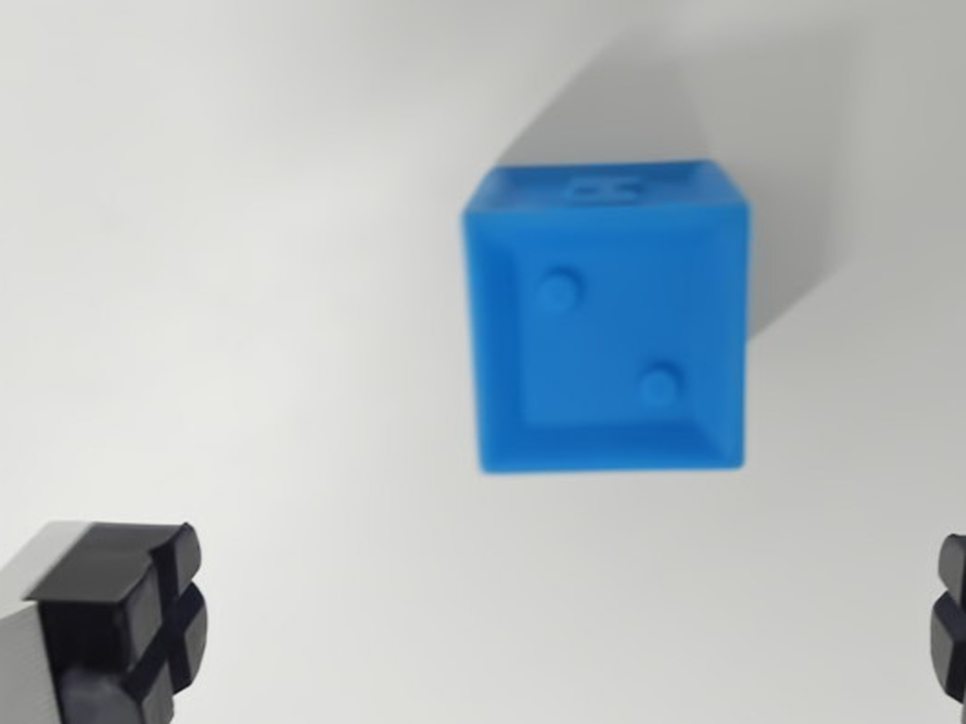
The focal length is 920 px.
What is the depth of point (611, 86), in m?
0.211
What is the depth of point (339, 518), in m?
0.242
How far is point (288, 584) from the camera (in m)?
0.248
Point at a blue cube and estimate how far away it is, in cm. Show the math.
Pixel: (604, 266)
Edges: (472, 318), (745, 313)
Size in the image = √((745 - 472)² + (318 - 313)²) = 273 px
Real size ≈ 5.1 cm
Distance from the camera = focal length × real size / size in the image = 920 × 5.1 / 273 = 17.2 cm
